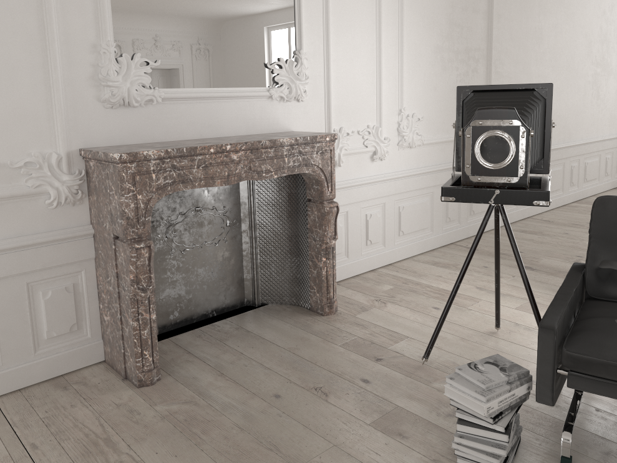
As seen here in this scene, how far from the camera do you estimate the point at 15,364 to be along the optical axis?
9.66 ft

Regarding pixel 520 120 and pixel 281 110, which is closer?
pixel 520 120

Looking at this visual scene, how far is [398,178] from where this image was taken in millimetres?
4801

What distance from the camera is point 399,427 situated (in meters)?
2.57

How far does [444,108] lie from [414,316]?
228 centimetres

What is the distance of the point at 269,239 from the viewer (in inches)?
156

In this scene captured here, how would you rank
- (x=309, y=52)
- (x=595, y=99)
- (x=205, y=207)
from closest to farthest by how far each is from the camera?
(x=205, y=207)
(x=309, y=52)
(x=595, y=99)

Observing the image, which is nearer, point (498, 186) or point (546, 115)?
point (498, 186)

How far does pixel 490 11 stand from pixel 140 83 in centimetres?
387

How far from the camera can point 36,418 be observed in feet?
8.91

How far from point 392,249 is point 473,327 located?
143cm

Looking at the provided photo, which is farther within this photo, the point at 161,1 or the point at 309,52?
the point at 309,52

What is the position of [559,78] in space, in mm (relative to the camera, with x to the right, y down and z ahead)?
(3065, -1862, 6632)

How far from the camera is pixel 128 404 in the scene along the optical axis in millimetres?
2813

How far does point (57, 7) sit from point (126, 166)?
935mm

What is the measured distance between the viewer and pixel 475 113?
2.67 metres

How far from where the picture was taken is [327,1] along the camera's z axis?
12.9 feet

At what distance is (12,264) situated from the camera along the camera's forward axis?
283 cm

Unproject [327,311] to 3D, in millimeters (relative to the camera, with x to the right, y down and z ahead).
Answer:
(132, 547, 3842)

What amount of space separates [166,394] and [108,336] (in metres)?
0.53

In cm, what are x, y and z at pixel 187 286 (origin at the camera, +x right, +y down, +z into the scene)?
(-81, 36, 371)

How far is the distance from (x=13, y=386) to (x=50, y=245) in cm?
75

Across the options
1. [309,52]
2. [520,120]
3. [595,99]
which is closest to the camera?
[520,120]
